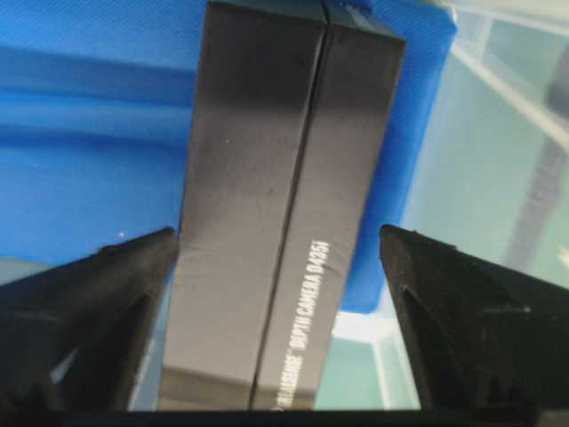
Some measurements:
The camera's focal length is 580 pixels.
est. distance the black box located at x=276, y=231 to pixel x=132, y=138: 11 cm
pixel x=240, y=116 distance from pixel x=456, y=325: 8 cm
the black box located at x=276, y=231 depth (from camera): 17 cm
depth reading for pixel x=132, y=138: 25 cm
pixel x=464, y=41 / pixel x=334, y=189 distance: 10 cm
